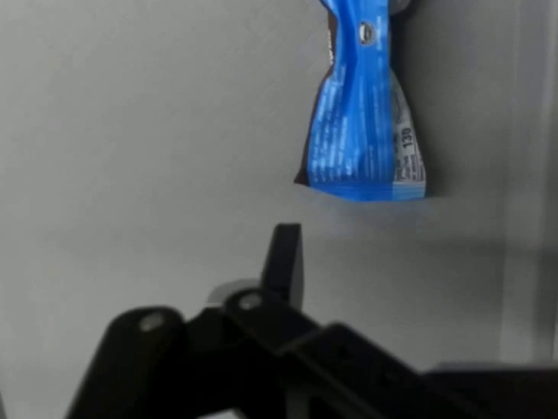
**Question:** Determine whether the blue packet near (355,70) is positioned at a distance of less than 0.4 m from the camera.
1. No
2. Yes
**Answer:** 2.

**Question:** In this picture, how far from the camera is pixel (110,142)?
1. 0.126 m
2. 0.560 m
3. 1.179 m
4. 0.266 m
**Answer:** 4.

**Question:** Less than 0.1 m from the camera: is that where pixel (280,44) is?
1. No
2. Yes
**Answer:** 1.

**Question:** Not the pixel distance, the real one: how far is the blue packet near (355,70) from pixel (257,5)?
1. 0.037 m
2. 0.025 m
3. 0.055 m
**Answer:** 3.

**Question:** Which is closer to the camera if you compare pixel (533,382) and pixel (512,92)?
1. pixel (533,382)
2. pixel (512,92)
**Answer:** 1.

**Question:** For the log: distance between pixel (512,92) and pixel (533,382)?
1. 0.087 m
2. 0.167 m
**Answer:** 2.

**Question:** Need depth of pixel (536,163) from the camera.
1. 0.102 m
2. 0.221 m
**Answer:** 2.

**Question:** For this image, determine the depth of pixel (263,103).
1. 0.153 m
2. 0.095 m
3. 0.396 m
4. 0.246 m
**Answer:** 4.

